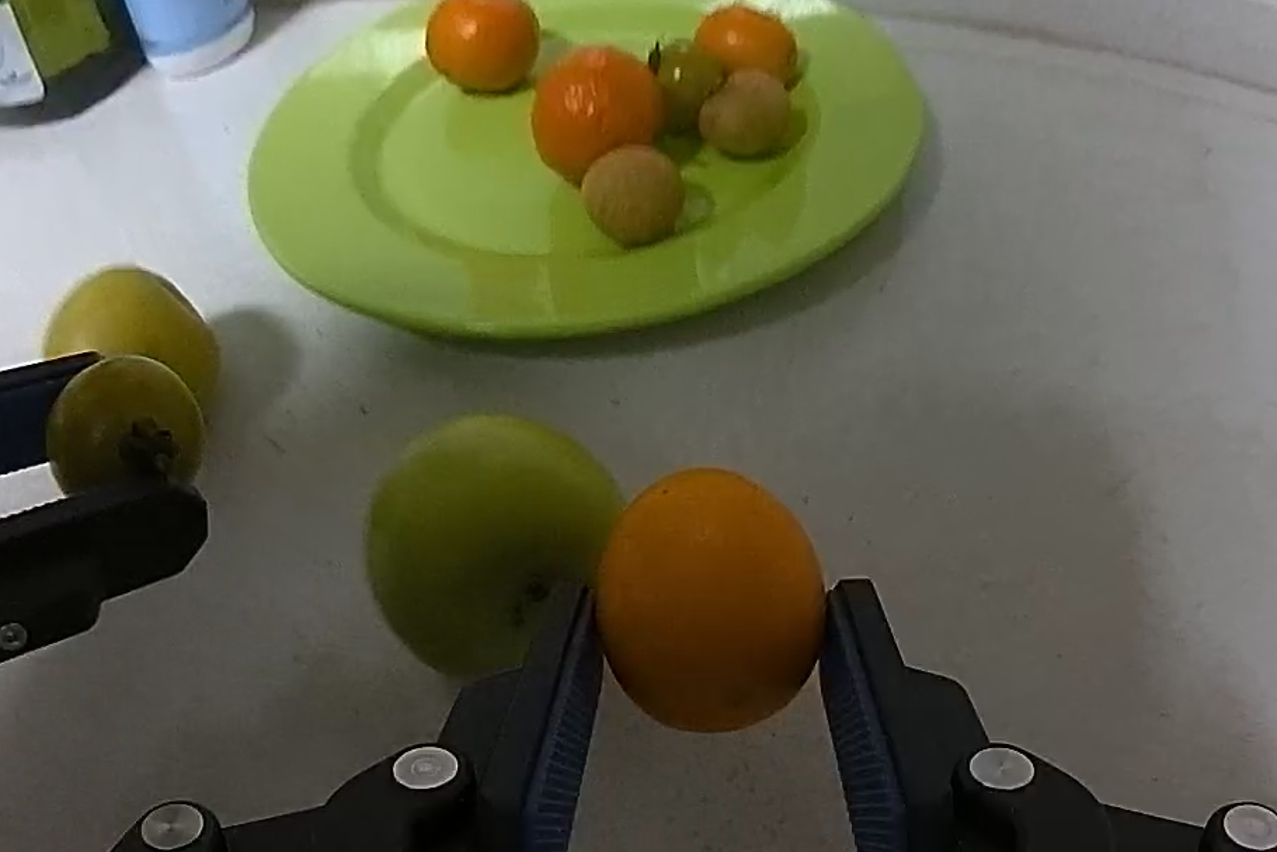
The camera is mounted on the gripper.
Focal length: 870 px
(1) If you packed items into a bag while scanning the picture left to right, would the orange at pixel (709, 574) go in after the green apple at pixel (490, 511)?
Solution: yes
(2) Does a tool sliding straight from the green apple to the orange at pixel (709, 574) move toward the image's right edge?
Solution: yes
